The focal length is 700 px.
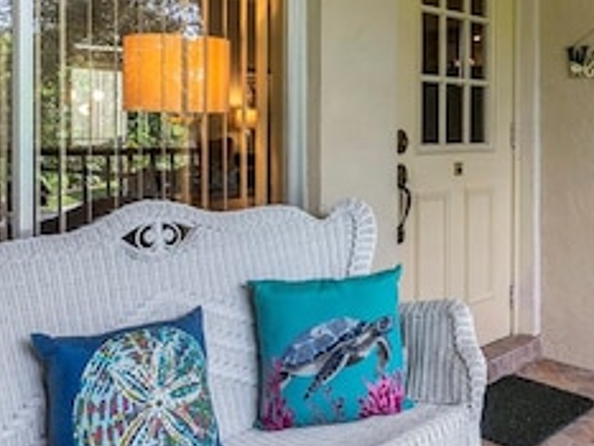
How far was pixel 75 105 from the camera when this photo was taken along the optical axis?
82.1 inches

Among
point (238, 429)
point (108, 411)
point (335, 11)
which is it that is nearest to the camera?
point (108, 411)

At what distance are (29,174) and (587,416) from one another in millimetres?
2244

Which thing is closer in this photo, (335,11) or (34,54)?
(34,54)

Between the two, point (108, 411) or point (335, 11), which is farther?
point (335, 11)

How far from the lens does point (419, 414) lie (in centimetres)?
189

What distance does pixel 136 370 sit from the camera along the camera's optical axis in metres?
1.65

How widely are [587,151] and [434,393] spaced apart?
1727mm

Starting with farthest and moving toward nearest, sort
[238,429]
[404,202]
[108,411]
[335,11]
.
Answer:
[404,202]
[335,11]
[238,429]
[108,411]

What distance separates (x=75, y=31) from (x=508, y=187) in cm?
215

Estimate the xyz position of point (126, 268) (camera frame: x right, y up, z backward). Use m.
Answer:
(-0.41, -0.10, -1.86)

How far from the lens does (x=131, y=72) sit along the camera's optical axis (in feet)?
7.14

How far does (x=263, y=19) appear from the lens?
2488 mm

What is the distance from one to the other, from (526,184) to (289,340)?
1932 mm

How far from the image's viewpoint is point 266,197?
101 inches

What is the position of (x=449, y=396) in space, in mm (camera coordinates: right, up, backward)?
(443, -480, -1972)

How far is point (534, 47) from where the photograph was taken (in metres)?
3.32

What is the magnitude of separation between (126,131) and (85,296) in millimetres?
617

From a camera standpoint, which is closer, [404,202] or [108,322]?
[108,322]

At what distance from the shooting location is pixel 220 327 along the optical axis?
1.96 metres

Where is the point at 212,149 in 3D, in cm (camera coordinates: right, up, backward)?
(-26, 26, -241)

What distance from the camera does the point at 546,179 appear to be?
3.34 metres

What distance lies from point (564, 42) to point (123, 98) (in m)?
2.13
